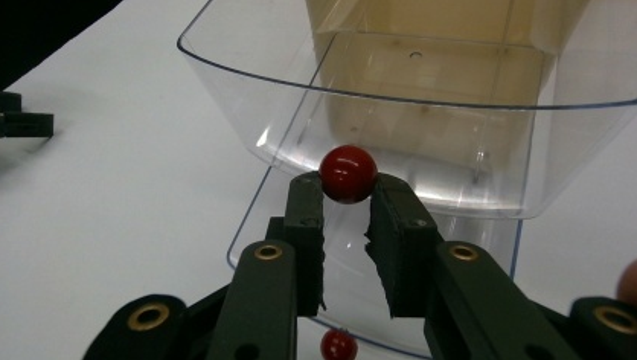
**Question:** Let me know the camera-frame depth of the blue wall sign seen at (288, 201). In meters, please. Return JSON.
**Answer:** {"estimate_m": null}

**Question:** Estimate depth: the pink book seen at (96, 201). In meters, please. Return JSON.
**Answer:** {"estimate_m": null}

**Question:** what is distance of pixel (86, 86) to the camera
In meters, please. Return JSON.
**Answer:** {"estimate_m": 0.397}

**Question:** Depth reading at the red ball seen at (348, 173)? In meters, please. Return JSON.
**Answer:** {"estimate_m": 0.105}

